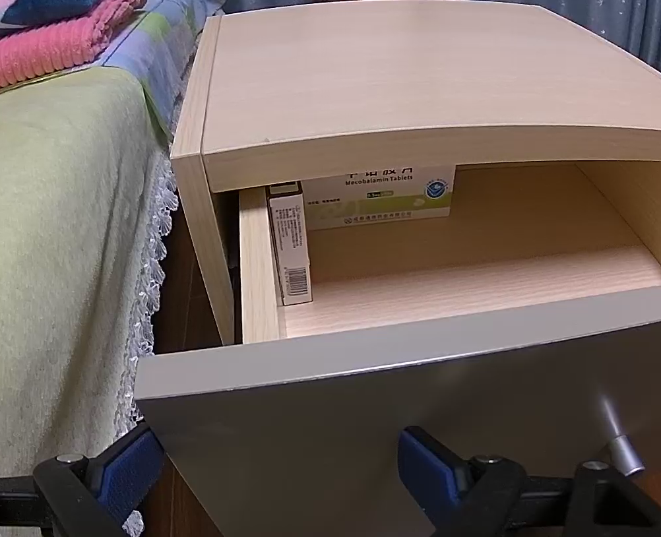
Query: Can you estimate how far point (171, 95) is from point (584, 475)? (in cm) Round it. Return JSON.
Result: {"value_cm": 96}
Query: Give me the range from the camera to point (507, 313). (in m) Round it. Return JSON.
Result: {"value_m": 0.13}
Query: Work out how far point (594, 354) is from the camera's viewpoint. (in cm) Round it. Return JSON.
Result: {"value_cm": 13}
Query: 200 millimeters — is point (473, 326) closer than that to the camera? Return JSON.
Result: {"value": true}
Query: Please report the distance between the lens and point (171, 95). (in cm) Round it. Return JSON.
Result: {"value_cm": 89}
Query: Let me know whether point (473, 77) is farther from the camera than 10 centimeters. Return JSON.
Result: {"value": true}
